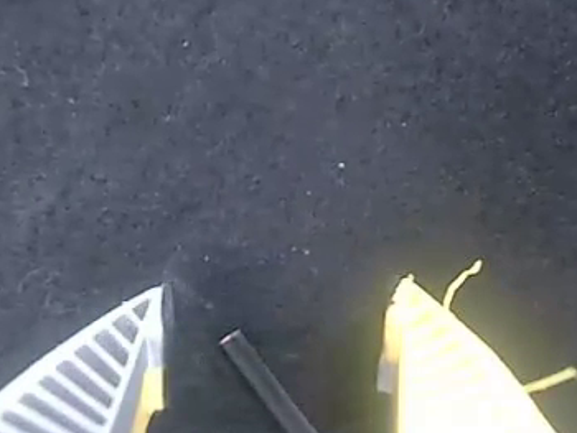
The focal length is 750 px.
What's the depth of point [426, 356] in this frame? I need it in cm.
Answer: 10.9
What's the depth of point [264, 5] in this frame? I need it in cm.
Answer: 12.8
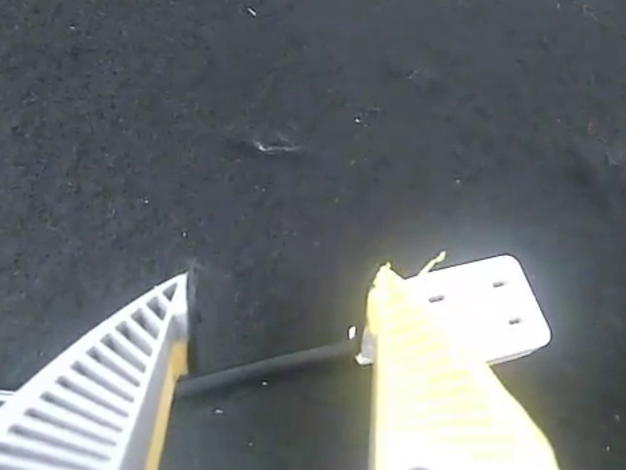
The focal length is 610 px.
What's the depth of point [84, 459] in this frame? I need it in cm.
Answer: 8.0
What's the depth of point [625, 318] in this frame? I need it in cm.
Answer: 21.6
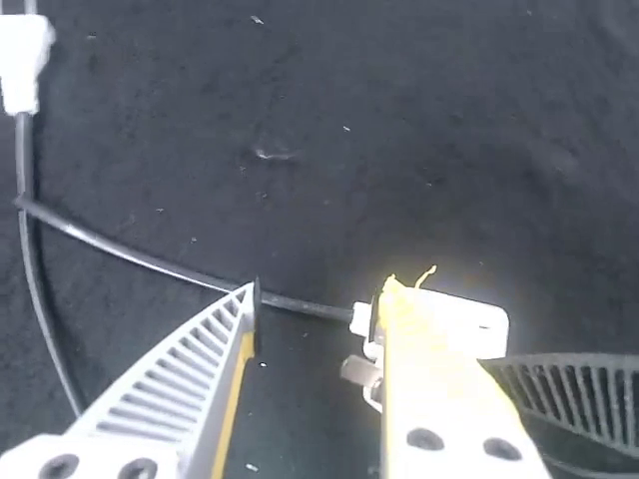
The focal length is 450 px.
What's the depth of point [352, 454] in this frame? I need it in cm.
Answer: 16.4
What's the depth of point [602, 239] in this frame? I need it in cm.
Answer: 20.4
